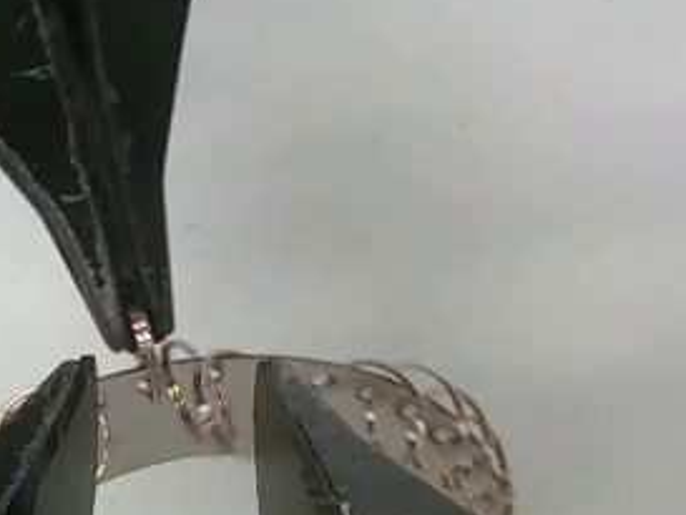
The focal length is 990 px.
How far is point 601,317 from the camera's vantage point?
15.26 inches

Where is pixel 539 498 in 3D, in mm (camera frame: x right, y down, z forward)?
(66, 83, 352)

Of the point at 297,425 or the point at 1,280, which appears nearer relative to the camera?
the point at 297,425

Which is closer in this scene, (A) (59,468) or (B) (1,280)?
(A) (59,468)

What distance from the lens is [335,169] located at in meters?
0.418

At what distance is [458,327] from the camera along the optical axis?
38.3 cm

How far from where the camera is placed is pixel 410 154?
42.3cm

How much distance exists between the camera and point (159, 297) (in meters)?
0.175

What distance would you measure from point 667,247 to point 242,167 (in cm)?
17.1

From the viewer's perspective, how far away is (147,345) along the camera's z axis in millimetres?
180

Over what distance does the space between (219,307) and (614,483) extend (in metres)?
0.155

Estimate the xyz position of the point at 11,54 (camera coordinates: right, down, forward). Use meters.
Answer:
(-0.045, -0.028, 0.129)

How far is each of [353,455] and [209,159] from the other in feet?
1.067

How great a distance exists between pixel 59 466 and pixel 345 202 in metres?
0.311

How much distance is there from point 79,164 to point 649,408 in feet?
0.902

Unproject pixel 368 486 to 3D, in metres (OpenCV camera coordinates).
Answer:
(0.002, 0.022, 0.096)

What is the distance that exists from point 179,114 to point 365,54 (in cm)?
8.8

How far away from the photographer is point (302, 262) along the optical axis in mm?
395

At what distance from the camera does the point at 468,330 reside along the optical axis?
0.383 m

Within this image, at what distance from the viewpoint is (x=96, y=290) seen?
16.8 cm
